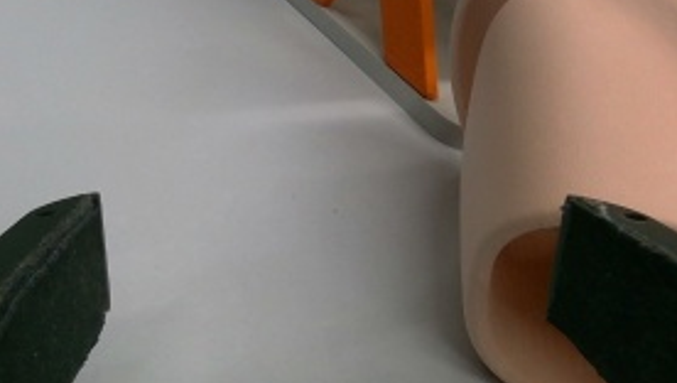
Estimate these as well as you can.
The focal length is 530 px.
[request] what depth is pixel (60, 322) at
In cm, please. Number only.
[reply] 7.4
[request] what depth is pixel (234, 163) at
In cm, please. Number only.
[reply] 20.7
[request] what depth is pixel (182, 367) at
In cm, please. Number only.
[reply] 13.8
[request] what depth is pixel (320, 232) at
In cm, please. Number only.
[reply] 19.2
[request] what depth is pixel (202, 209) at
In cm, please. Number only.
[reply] 18.3
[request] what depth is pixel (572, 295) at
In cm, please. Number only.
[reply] 9.4
